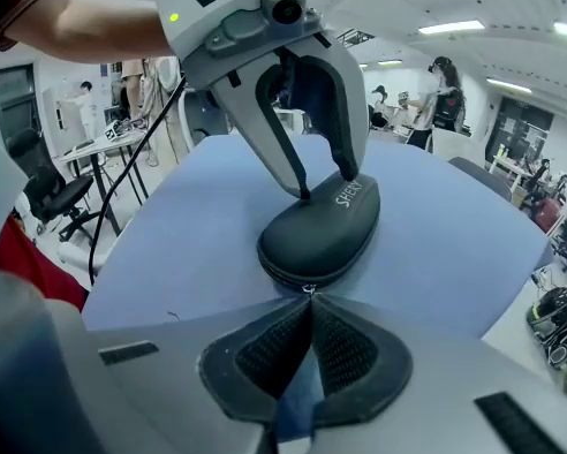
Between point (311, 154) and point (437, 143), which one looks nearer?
point (311, 154)

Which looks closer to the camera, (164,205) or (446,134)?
(164,205)

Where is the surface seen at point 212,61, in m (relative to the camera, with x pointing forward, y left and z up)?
(0.080, 0.049, 0.101)

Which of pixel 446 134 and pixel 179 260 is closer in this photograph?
pixel 179 260

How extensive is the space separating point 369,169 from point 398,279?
27.5 cm

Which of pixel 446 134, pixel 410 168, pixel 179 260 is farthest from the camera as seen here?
pixel 446 134

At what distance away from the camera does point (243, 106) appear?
3.67 inches

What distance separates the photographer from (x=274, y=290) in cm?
14.5

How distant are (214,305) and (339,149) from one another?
16.0cm

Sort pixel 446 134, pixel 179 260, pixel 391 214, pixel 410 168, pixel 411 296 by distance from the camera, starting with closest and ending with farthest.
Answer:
1. pixel 411 296
2. pixel 179 260
3. pixel 391 214
4. pixel 410 168
5. pixel 446 134

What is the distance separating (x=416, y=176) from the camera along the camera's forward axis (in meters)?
0.318

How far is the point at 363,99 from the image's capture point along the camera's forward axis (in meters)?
0.097

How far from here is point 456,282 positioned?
0.409 ft

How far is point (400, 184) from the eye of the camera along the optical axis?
287 millimetres

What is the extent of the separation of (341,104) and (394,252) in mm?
157

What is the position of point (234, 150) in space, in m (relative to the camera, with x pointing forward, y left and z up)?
(0.406, 0.125, 0.186)

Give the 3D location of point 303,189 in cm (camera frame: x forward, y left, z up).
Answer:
(11.8, -1.4, 2.6)

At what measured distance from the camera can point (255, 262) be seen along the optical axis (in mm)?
170

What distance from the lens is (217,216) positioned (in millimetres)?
223

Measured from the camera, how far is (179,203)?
24.8 cm

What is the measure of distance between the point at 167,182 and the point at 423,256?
41.9cm

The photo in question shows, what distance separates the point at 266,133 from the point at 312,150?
1.217 ft
